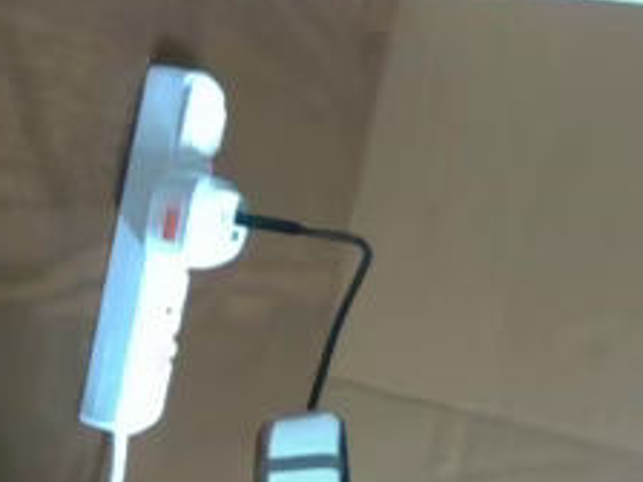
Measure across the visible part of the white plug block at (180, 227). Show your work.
Real size ≈ 20.7 cm
Edges: (142, 429), (209, 79)
Size in the image = √((209 − 142)² + (429 − 79)²) = 356 px
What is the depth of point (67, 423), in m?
0.511
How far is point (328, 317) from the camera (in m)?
0.954
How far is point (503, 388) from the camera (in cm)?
87.9
